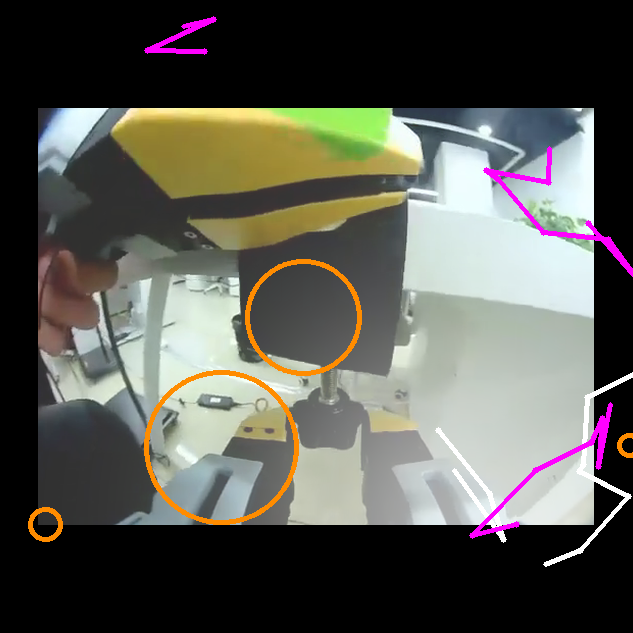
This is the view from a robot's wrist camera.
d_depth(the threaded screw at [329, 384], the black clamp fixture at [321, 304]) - 35 millimetres
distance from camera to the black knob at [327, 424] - 92 millimetres
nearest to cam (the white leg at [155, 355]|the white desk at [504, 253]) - The white desk
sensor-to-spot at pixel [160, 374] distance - 1109 millimetres
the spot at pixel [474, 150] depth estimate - 1734 millimetres
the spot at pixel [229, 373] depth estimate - 1254 millimetres
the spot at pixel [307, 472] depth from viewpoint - 627 millimetres
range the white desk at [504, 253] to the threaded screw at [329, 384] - 85 millimetres
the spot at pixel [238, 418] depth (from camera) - 879 millimetres
